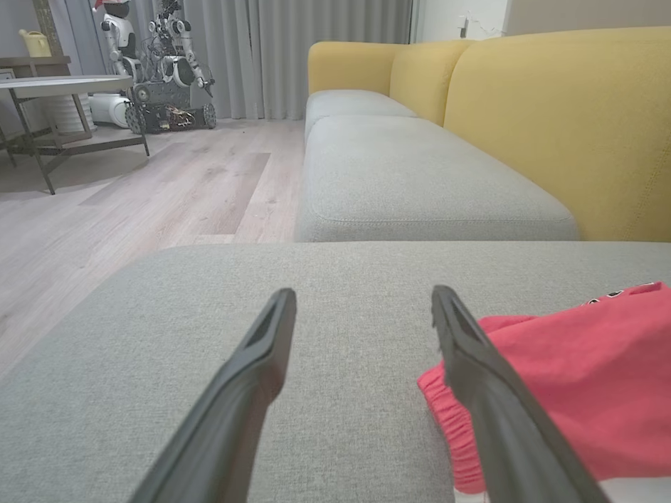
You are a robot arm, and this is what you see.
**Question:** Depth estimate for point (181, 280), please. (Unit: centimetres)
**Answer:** 39.4

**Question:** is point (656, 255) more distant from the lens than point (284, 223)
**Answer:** nope

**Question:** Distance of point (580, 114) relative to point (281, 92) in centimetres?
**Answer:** 325.1

